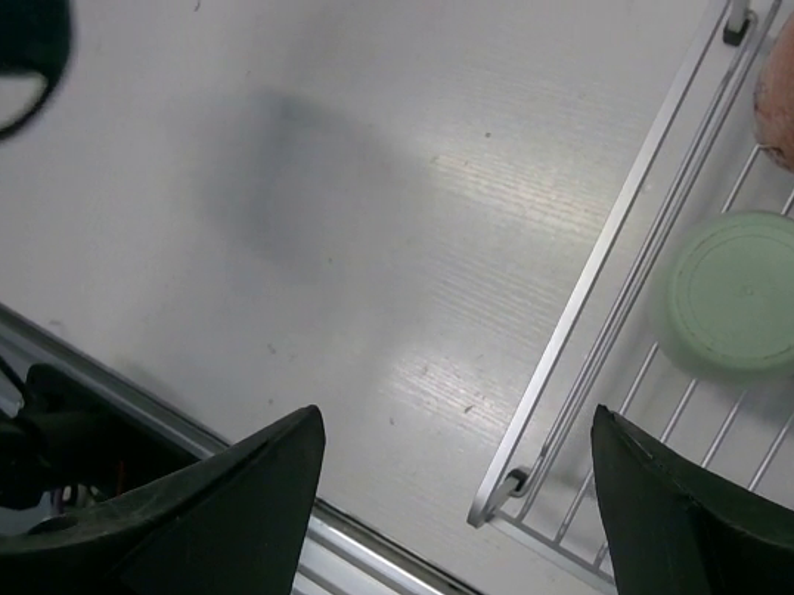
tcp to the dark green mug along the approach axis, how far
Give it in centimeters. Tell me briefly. The dark green mug: 21.7 centimeters.
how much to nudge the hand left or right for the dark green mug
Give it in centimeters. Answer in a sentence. It comes to 21.3 centimeters to the left.
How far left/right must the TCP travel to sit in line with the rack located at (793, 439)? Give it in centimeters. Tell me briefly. 18.1 centimeters to the right, roughly.
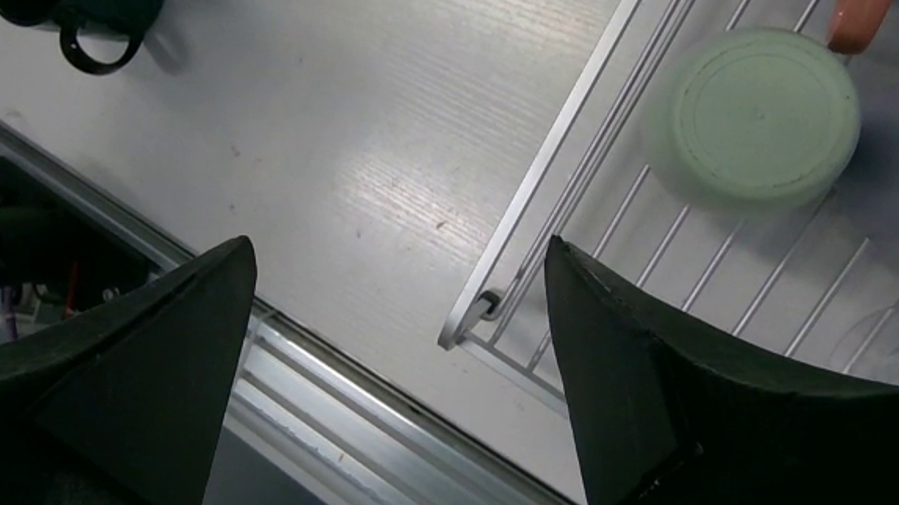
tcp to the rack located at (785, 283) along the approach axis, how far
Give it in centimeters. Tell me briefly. The rack: 8.1 centimeters.
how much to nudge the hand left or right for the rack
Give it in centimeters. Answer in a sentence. It comes to 19.5 centimeters to the right.
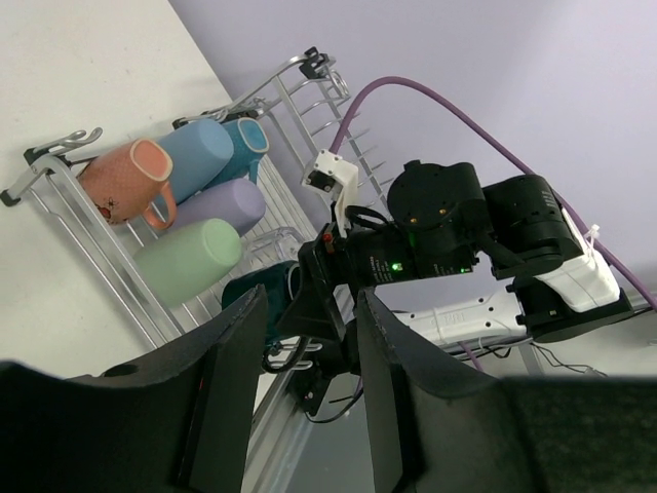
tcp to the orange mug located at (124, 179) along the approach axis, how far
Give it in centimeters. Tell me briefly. The orange mug located at (124, 179): 20.8 centimeters.
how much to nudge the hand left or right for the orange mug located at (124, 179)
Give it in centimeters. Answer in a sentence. It comes to 18.9 centimeters to the left.
